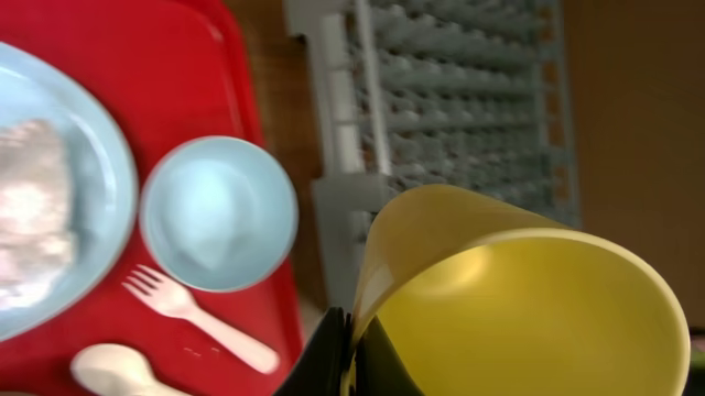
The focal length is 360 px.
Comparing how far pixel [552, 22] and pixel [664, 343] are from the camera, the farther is pixel [552, 22].
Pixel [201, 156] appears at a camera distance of 288 mm.
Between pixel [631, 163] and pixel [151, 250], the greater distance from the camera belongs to pixel [631, 163].
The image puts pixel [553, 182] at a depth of 655 mm.
